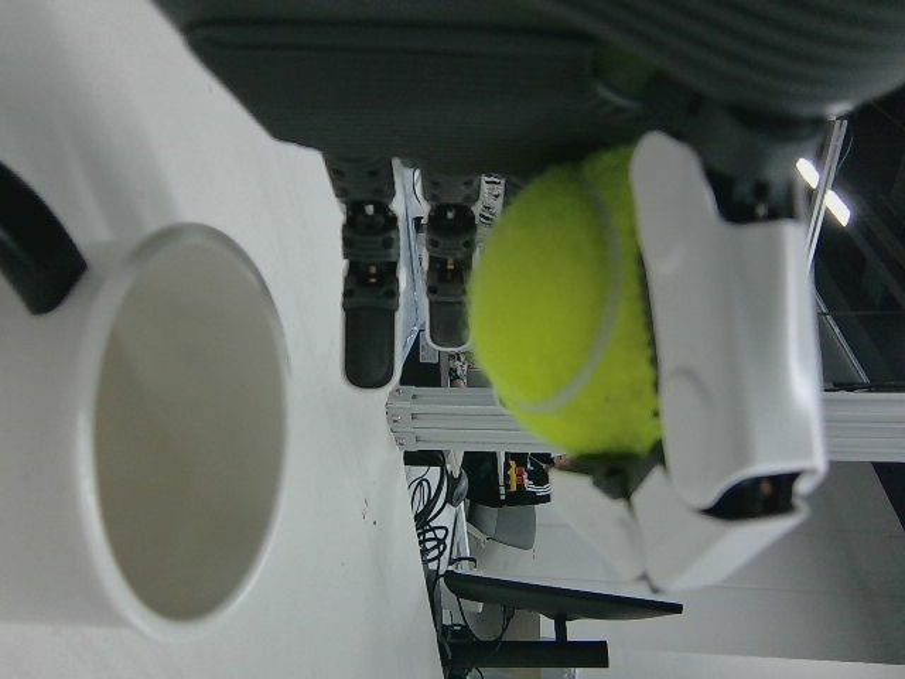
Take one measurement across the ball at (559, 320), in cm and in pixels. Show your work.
Real size ≈ 4.3 cm
Endpoints: (545, 173), (572, 455)
Size in the image = sqrt((572 - 545)^2 + (455 - 173)^2) = 283 px
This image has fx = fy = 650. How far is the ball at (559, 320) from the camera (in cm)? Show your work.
Distance = focal length * real size / size in the image = 650 * 4.3 / 283 = 9.9 cm
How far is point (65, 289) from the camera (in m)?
0.120
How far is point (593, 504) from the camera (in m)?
0.094
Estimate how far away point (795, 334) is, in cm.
7.2
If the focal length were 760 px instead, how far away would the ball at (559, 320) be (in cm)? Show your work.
Distance = focal length * real size / size in the image = 760 * 4.3 / 283 = 11.5 cm
